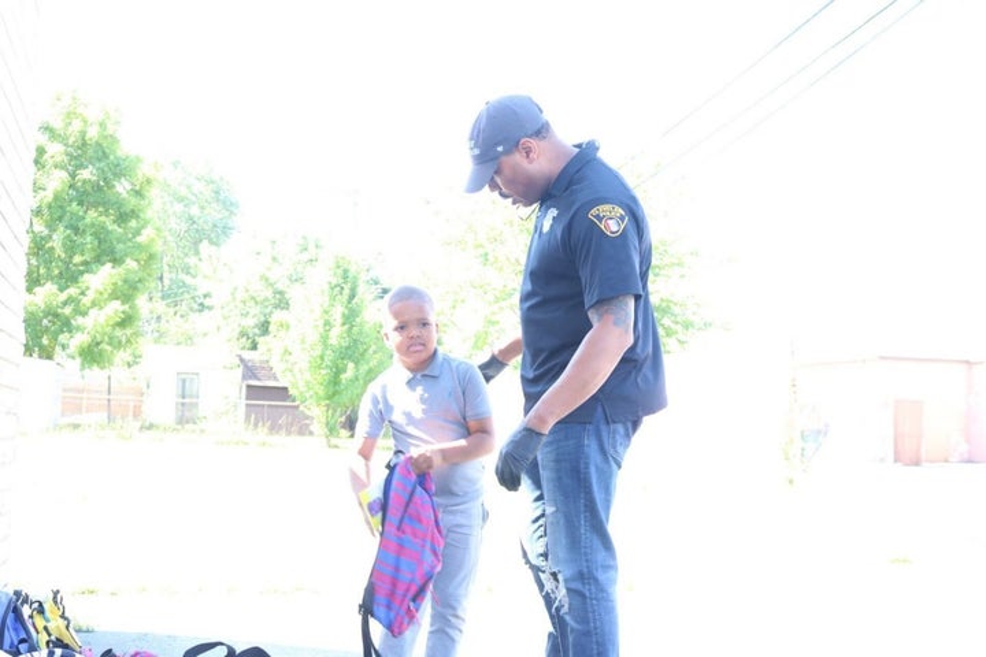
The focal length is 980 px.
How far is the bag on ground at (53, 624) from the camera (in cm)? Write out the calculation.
Opposite edges: (53, 589), (77, 652)
Physical span ≈ 24.8 cm
Span in pixels = √((77 − 53)² + (652 − 589)²) = 67 px
Distance = focal length × physical span ÷ span in pixels = 980 × 24.8 ÷ 67 = 362.7 cm
